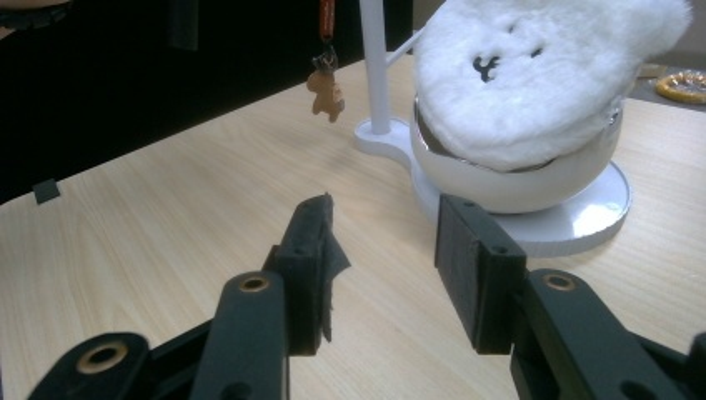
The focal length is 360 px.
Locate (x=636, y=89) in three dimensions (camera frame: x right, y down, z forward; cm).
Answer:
(142.8, -55.5, 180.2)

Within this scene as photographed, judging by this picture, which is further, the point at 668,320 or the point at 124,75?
the point at 124,75

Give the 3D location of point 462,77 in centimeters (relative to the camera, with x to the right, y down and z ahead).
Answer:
(6.9, -7.7, 22.8)

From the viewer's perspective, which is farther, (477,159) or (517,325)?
(477,159)

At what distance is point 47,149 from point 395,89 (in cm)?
47.1

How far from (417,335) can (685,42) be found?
4.630 feet

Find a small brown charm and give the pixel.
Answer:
[325,92]

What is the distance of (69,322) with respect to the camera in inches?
9.61

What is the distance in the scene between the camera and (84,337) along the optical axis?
0.233 m

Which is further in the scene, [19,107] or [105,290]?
[19,107]

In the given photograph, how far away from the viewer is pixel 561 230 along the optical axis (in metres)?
0.244

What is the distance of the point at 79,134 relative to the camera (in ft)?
1.612

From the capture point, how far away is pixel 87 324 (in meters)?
0.242

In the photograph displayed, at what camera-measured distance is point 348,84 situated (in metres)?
0.530

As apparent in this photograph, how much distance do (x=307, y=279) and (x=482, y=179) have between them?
0.173 metres

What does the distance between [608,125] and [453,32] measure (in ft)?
0.374

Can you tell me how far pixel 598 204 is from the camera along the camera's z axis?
10.31 inches

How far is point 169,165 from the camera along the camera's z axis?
396mm
